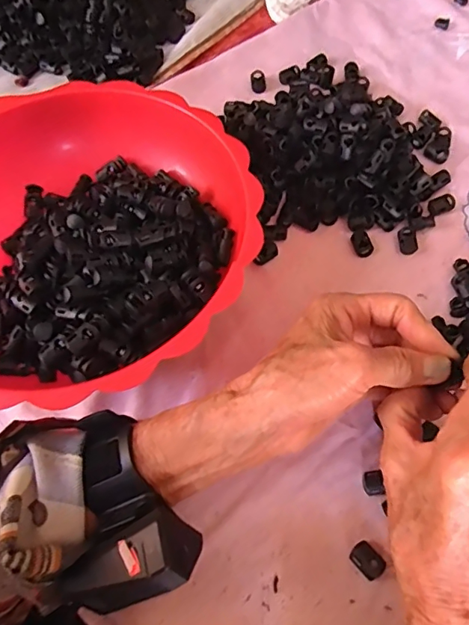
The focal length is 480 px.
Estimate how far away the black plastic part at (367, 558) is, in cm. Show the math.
Endpoints: (354, 545), (381, 575)
True size ≈ 2.3 cm
Size in the image = √((381 − 354)² + (575 − 545)²) = 40 px
Depth = focal length × true size ÷ size in the image = 480 × 2.3 ÷ 40 = 27.6 cm
